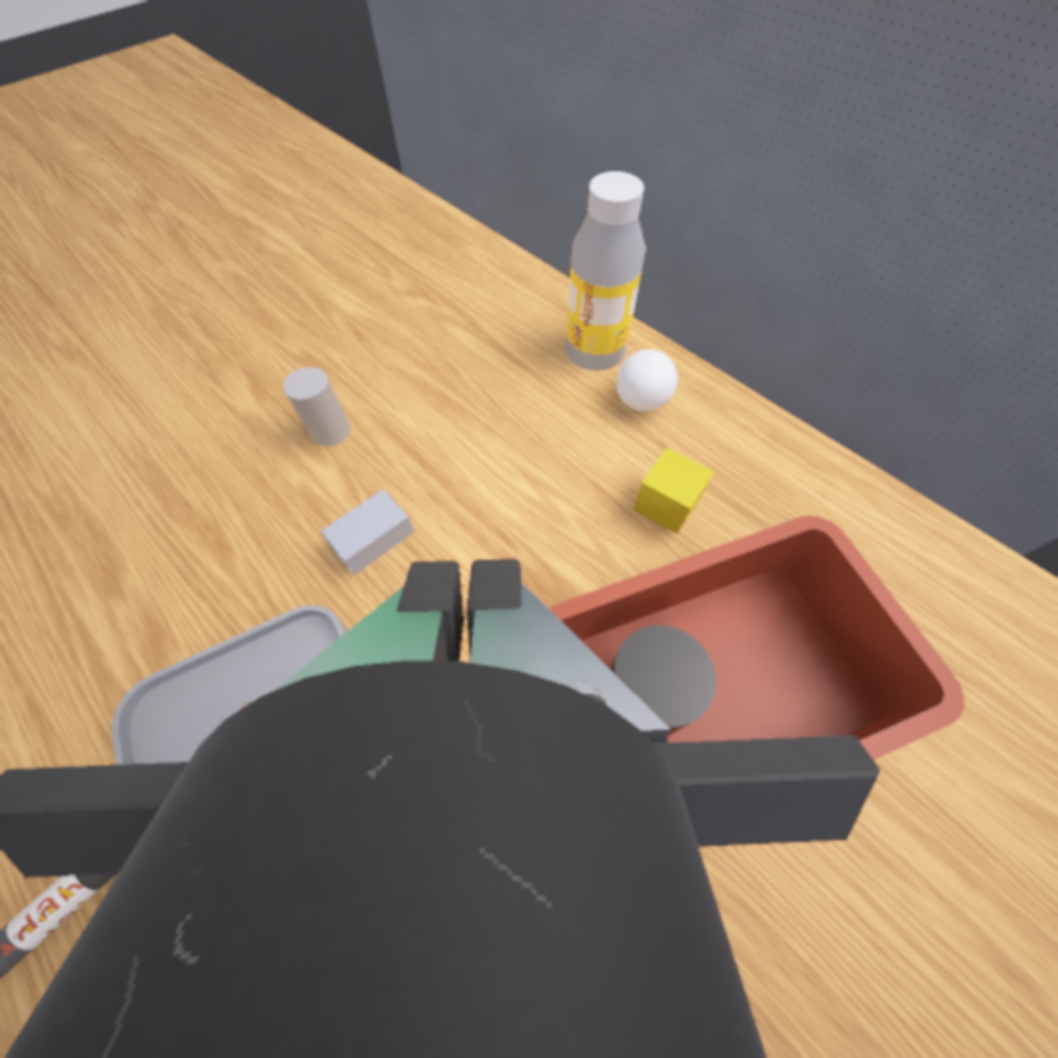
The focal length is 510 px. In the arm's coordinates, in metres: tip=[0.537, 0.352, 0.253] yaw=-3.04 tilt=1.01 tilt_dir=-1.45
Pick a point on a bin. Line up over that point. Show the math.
Bin: at (784, 639)
Spot straight below the gripper: (507, 723)
Offset right in the picture ≈ 0.149 m
Offset up in the picture ≈ 0.036 m
Picture right, in the arm's axes = (cos(yaw), sin(yaw)) = (cos(-3.04), sin(-3.04)) = (-0.995, -0.101)
Picture up, in the arm's axes = (-sin(yaw), cos(yaw)) = (0.101, -0.995)
Move = offset right × picture right + offset up × picture up = 0.149 × (-0.995, -0.101) + 0.036 × (0.101, -0.995) = (-0.145, -0.051) m
Target = tip + move = (0.537, 0.352) + (-0.145, -0.051) = (0.392, 0.301) m
Distance to move = √((-0.145)² + (-0.051)²) = 0.154 m
Lined up before the move (within 0.02 m)? 0.154 ≥ 0.02, so no
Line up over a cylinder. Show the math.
Cylinder: at (667, 673)
Spot straight below the gripper: (507, 723)
Offset right in the picture ≈ 0.071 m
Offset up in the picture ≈ 0.010 m
Picture right, in the arm's axes = (cos(yaw), sin(yaw)) = (cos(-3.04), sin(-3.04)) = (-0.995, -0.101)
Picture up, in the arm's axes = (-sin(yaw), cos(yaw)) = (0.101, -0.995)
Move = offset right × picture right + offset up × picture up = 0.071 × (-0.995, -0.101) + 0.010 × (0.101, -0.995) = (-0.070, -0.017) m
Target = tip + move = (0.537, 0.352) + (-0.070, -0.017) = (0.467, 0.335) m
Distance to move = √((-0.070)² + (-0.017)²) = 0.072 m
Lined up before the move (within 0.02 m)? 0.072 ≥ 0.02, so no
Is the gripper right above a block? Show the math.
Block: at (369, 531)
Spot straight below the gripper: (507, 723)
Offset right in the picture ≈ -0.076 m
Offset up in the picture ≈ 0.102 m
Picture right, in the arm's axes = (cos(yaw), sin(yaw)) = (cos(-3.04), sin(-3.04)) = (-0.995, -0.101)
Picture up, in the arm's axes = (-sin(yaw), cos(yaw)) = (0.101, -0.995)
Move = offset right × picture right + offset up × picture up = -0.076 × (-0.995, -0.101) + 0.102 × (0.101, -0.995) = (0.086, -0.094) m
Target = tip + move = (0.537, 0.352) + (0.086, -0.094) = (0.623, 0.258) m
Distance to move = √(0.086² + (-0.094)²) = 0.127 m
Lined up (within 0.02 m)? 0.127 ≥ 0.02, so no
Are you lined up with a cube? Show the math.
Cube: at (671, 490)
Spot straight below the gripper: (507, 723)
Offset right in the picture ≈ 0.096 m
Offset up in the picture ≈ 0.117 m
Picture right, in the arm's axes = (cos(yaw), sin(yaw)) = (cos(-3.04), sin(-3.04)) = (-0.995, -0.101)
Picture up, in the arm's axes = (-sin(yaw), cos(yaw)) = (0.101, -0.995)
Move = offset right × picture right + offset up × picture up = 0.096 × (-0.995, -0.101) + 0.117 × (0.101, -0.995) = (-0.084, -0.126) m
Target = tip + move = (0.537, 0.352) + (-0.084, -0.126) = (0.453, 0.226) m
Distance to move = √((-0.084)² + (-0.126)²) = 0.151 m
Lined up (within 0.02 m)? 0.151 ≥ 0.02, so no
